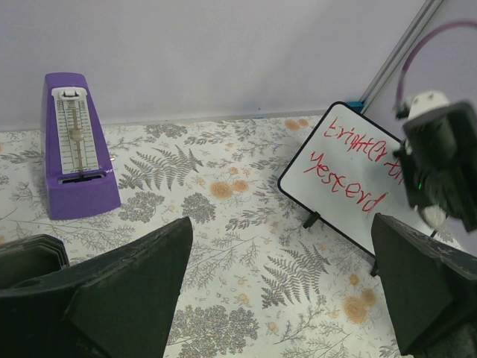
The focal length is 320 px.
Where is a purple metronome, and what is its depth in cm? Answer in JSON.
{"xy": [81, 186], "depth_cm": 42.6}
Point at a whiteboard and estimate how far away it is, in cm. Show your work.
Location: (340, 178)
Endpoints: (305, 141), (432, 230)
Size in pixels = √((432 - 305)² + (230 - 141)²) = 155 px
Physical size ≈ 28.8 cm
Distance = focal length · physical size / size in pixels = 320 · 28.8 / 155 = 59.5 cm
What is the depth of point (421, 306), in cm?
10.0
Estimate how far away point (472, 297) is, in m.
0.07
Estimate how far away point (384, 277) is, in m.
0.13
